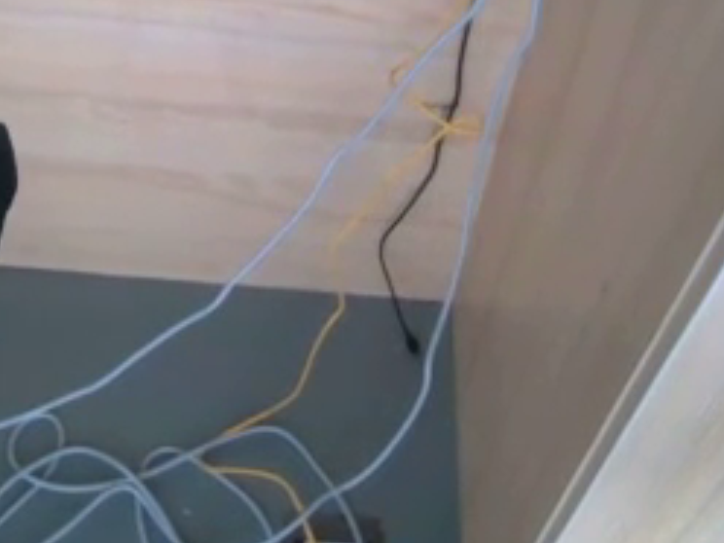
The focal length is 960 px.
Of the two, pixel (x=386, y=407) and pixel (x=427, y=56), which is closest to the camera? Answer in JSON.
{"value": "pixel (x=427, y=56)"}
How far off is pixel (x=427, y=167) from whoever took this picture (centimetres)? Answer in JSON.
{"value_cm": 110.1}
Given pixel (x=226, y=1) and pixel (x=316, y=416), return the one farther from the camera. Answer in JSON.
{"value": "pixel (x=316, y=416)"}
please estimate depth for pixel (x=173, y=375)
(in centimetres) Answer in JSON.
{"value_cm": 118.1}
How far away does pixel (x=392, y=141) sit from the point where this was shot (centimetres)? Answer in JSON.
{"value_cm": 107.5}
Let me check the distance from pixel (x=386, y=407) to pixel (x=226, y=1). (in centimetres) Answer in JSON.
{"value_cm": 51.8}
how far is it pixel (x=427, y=167) to pixel (x=173, y=375)
(in centimetres) Answer in JSON.
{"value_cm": 39.5}
